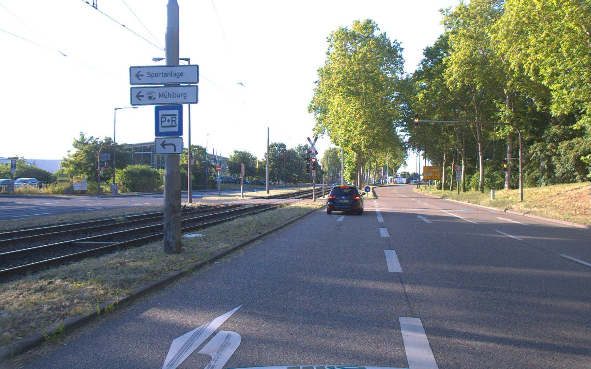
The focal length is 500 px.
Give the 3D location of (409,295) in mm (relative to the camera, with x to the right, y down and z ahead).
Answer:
(1522, 1515, 6927)

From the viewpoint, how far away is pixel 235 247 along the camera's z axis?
1116cm

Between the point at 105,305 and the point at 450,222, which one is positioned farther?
the point at 450,222

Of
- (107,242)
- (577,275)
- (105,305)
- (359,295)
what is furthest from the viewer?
(107,242)

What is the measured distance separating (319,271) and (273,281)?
4.19 feet

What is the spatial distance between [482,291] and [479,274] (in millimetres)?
1452

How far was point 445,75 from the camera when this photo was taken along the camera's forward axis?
49.9 m

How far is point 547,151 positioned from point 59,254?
43.3 metres

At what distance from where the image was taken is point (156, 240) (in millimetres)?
13455

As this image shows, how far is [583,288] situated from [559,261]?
108 inches

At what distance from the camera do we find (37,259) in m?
10.7

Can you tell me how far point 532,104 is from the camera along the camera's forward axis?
55106 mm

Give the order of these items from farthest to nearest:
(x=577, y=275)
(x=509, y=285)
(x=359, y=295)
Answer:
(x=577, y=275) → (x=509, y=285) → (x=359, y=295)

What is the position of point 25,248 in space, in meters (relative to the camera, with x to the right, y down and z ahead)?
(-7.02, 1.63, 12.70)

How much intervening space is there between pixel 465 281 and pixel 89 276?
18.7ft

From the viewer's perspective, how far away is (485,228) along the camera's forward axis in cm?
1759

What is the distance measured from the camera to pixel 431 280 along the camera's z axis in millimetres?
8039

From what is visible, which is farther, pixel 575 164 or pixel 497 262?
pixel 575 164

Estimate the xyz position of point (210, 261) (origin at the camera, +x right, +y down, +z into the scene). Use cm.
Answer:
(-165, 140, 911)

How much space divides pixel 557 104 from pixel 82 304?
32.0m

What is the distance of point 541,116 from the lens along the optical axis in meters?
52.3

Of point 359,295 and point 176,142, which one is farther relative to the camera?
point 176,142

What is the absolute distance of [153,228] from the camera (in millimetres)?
17018
